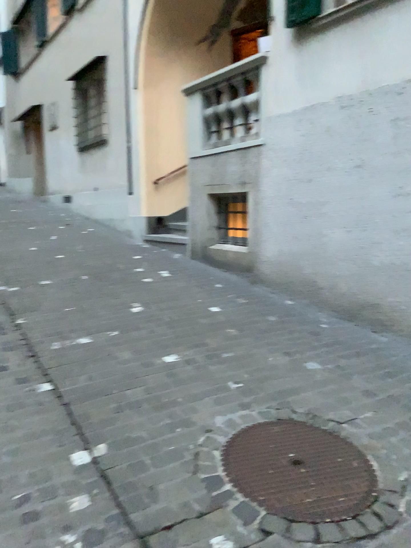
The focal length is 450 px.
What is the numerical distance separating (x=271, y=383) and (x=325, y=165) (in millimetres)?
2288

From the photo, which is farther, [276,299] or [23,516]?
[276,299]

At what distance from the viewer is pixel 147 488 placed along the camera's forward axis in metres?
1.97

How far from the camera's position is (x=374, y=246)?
3.87m

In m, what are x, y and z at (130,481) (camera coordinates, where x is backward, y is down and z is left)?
(-2.00, 0.94, 0.33)

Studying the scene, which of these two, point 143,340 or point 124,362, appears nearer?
point 124,362

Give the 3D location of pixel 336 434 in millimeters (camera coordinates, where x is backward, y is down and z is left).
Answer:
(-2402, 880, -694)

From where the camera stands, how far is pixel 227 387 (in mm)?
2863

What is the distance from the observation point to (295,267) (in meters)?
4.72

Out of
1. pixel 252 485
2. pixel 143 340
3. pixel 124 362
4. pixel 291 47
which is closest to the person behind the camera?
pixel 252 485

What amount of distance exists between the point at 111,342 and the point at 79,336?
0.29m

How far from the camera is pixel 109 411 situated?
2559mm

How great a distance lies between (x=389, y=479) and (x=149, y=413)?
1.25 metres

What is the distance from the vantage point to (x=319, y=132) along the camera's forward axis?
4.32 m

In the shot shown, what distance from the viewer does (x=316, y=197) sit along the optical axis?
4.40m

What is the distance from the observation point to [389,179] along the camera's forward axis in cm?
372

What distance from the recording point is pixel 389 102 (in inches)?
145

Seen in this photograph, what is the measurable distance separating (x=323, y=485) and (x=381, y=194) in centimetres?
256

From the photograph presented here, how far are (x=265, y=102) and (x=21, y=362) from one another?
3642 millimetres

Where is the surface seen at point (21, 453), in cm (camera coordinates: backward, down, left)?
(-213, 87, 86)

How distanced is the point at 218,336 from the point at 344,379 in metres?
1.06

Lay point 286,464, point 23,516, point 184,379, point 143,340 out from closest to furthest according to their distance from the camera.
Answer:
point 23,516
point 286,464
point 184,379
point 143,340

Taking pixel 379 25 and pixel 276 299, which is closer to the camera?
pixel 379 25
